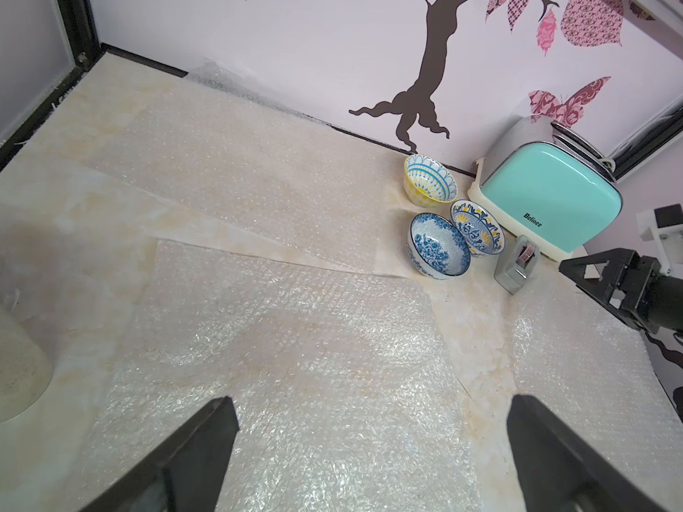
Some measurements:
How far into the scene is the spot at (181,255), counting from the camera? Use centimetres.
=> It's roughly 39.0 cm from the lens.
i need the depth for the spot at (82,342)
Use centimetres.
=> Approximately 31.7 cm.
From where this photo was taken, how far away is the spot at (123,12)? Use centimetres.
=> That's 53.0 cm.
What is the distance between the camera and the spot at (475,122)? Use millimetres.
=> Roughly 666 mm.
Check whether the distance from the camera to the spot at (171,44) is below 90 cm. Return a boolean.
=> True
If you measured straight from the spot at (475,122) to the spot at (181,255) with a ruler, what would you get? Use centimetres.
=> I get 63.8 cm.
